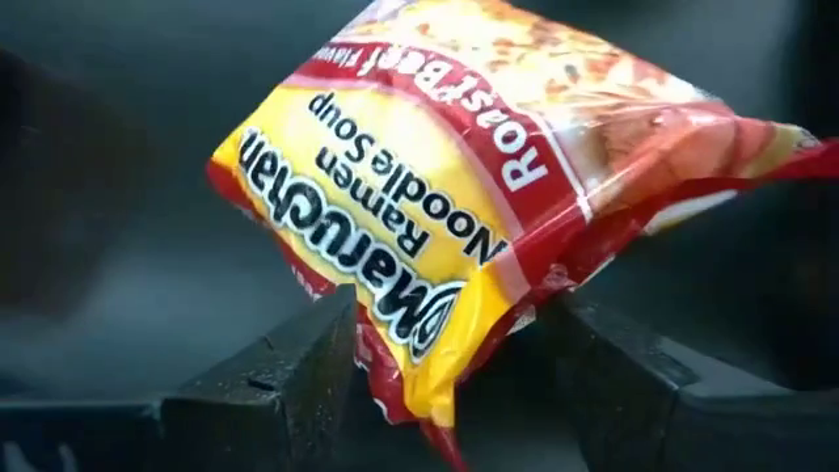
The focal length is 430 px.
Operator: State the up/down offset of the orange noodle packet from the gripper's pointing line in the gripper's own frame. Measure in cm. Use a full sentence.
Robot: In the wrist camera image, the vertical offset of the orange noodle packet from the gripper's pointing line is 4.2 cm up.
